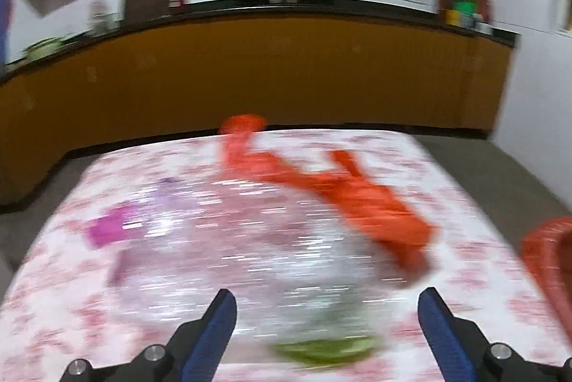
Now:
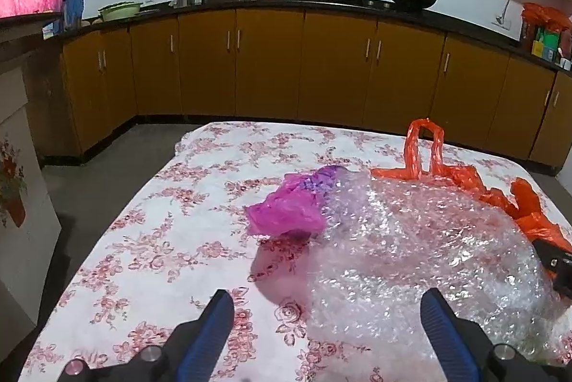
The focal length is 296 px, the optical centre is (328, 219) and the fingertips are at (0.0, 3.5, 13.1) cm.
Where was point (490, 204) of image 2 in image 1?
[274, 182]
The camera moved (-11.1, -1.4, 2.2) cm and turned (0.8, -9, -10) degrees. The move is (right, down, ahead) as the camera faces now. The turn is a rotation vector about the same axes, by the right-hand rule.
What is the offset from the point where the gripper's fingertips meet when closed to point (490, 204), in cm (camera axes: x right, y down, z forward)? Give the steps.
Match in image 1: (274, 182)
Lens distortion: too large to triangulate
Depth ≈ 19.3 cm
Right of the camera ≈ 11.9 cm
Down from the camera ≈ -1.1 cm
From the fingertips = (right, down, depth) − fingertips = (11.9, -1.1, 19.3) − (0.0, 3.5, 13.1) = (11.9, -4.6, 6.2) cm
Between the fingers? no
